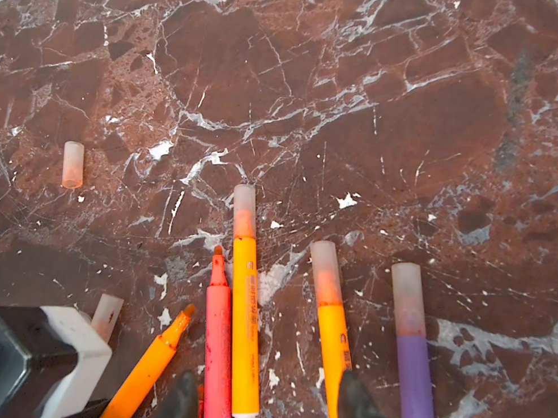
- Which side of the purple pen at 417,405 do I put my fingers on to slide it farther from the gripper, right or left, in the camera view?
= left
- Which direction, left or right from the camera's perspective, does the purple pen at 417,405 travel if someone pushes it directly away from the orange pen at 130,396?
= right
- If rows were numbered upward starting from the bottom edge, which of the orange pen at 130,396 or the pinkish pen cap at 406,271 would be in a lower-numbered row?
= the orange pen
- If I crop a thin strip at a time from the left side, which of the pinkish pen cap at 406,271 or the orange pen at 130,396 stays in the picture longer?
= the pinkish pen cap
